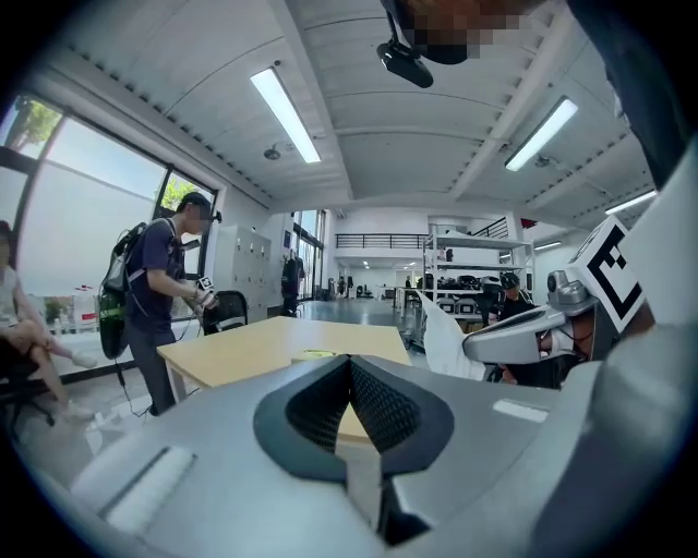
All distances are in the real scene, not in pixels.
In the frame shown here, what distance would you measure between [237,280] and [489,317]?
3173 mm

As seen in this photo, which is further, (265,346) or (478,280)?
(478,280)

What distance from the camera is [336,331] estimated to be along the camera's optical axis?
102.7 cm

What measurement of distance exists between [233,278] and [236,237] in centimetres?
58.2

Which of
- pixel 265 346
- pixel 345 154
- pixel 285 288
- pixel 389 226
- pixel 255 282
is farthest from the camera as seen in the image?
pixel 389 226

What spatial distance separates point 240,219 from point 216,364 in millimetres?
2821

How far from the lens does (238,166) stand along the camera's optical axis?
198.4 cm

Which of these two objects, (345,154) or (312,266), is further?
(312,266)

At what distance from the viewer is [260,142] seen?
62.79 inches

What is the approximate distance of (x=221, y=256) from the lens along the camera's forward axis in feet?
6.655

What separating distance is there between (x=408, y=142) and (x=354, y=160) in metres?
0.779

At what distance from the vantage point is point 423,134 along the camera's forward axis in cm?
146.2

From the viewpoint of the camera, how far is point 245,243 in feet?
7.253

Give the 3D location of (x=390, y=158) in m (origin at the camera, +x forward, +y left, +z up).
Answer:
(1.964, -0.595, 1.653)

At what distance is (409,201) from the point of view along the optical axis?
8.964 ft

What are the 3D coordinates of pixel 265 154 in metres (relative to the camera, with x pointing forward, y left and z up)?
(1.433, 0.898, 1.339)

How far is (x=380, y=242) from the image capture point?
16.056ft

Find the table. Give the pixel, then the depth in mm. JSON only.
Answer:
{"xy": [250, 347], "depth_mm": 650}
